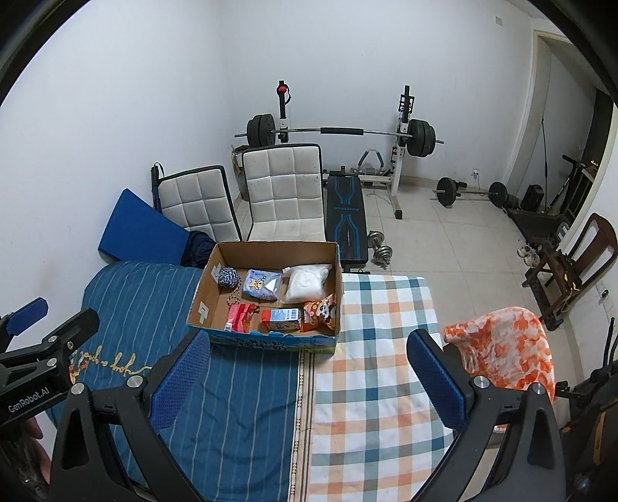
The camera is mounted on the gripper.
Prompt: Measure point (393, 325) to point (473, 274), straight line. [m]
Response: I get 1.35 metres.

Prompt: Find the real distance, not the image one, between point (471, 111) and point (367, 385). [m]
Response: About 2.31 metres, straight-line.

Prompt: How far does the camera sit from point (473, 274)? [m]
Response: Around 1.43 metres.

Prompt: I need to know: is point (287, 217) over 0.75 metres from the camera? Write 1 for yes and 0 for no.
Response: 1

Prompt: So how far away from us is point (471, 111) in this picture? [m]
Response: Maybe 1.42 metres.

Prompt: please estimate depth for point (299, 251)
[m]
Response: Roughly 0.60 metres.

